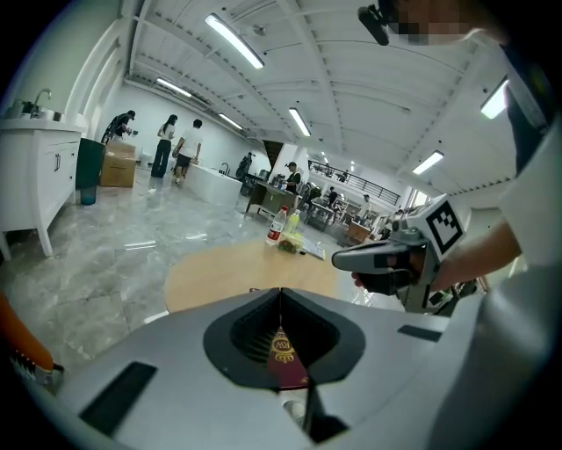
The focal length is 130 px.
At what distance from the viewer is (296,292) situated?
0.096 meters

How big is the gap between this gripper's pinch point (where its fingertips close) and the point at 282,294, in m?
0.014

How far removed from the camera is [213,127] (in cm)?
415.9

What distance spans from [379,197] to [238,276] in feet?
20.770

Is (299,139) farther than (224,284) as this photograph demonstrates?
Yes

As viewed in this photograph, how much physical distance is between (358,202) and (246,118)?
5.266m

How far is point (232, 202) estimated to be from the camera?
112.80 inches

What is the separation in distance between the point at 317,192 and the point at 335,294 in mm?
4777

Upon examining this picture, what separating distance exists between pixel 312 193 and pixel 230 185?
10.743ft

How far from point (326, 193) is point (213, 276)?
521.6cm

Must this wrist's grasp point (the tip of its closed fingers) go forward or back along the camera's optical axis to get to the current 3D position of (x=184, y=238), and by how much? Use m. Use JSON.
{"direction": "forward", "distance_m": 1.028}

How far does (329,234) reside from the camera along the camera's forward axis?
431.8cm

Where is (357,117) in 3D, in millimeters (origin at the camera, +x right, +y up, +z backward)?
(1654, 2246, -2092)

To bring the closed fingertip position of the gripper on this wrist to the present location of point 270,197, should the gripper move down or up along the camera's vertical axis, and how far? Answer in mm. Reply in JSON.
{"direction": "up", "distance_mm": 616}

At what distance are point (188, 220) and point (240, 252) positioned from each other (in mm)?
1369

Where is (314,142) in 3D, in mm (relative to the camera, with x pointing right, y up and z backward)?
(1234, 2806, -4073)

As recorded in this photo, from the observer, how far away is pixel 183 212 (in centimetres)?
160.7

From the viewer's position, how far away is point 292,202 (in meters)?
2.706

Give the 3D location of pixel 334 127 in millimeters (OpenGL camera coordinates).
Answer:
(1319, 2329, -2626)

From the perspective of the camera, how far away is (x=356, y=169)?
481.3 centimetres

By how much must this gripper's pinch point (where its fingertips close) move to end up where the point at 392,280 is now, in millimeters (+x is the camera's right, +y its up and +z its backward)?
(159, -30, -40)

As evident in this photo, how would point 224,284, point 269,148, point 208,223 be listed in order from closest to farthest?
1. point 224,284
2. point 208,223
3. point 269,148

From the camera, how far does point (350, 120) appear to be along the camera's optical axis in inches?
91.19

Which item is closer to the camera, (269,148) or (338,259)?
(338,259)

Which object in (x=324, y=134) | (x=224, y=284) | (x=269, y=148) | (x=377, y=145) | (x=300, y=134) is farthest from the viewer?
(x=269, y=148)

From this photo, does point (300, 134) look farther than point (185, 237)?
Yes

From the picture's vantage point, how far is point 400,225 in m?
0.164
